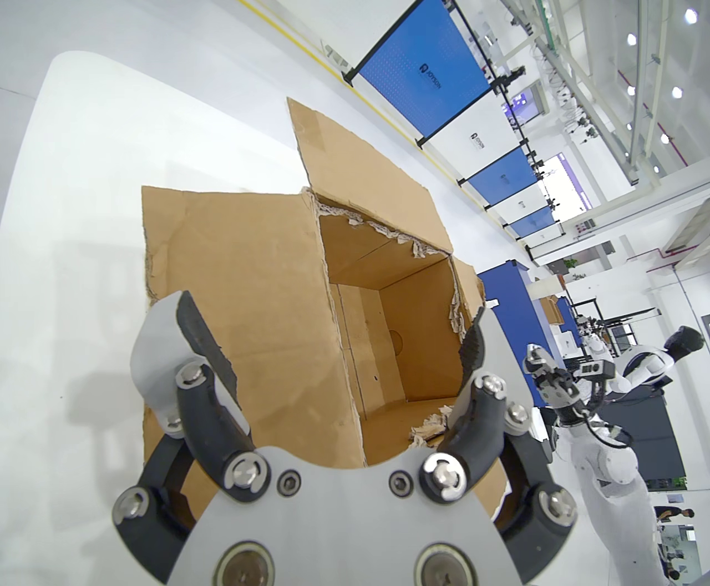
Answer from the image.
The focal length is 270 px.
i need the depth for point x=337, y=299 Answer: 43.8 cm
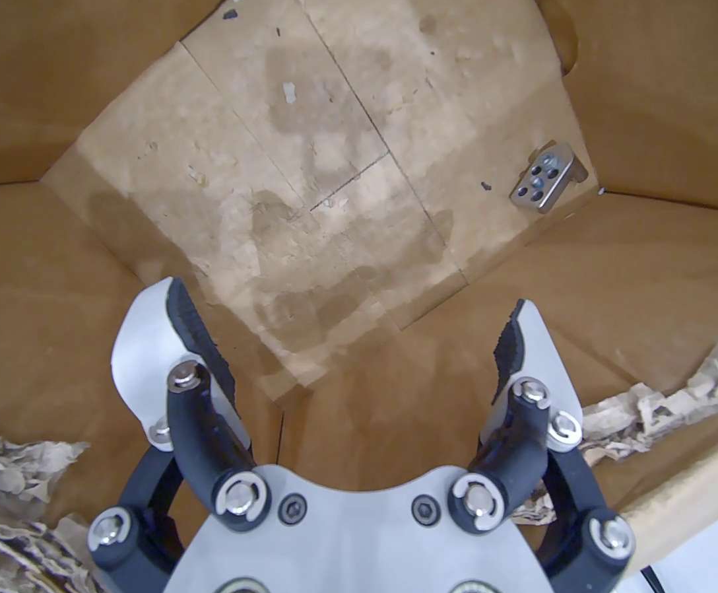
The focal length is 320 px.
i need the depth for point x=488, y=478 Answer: 6.2 cm
